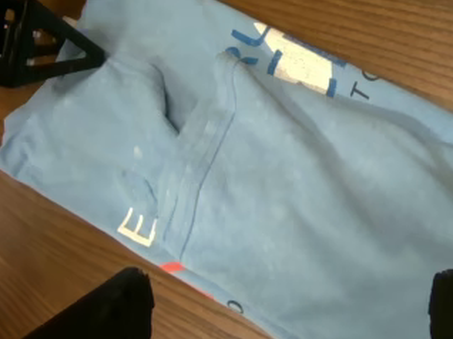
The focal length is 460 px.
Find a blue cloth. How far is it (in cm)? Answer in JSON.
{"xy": [279, 175], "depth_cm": 32.5}
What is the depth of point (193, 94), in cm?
38.1
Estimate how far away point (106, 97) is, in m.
0.389
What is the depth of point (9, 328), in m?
0.423
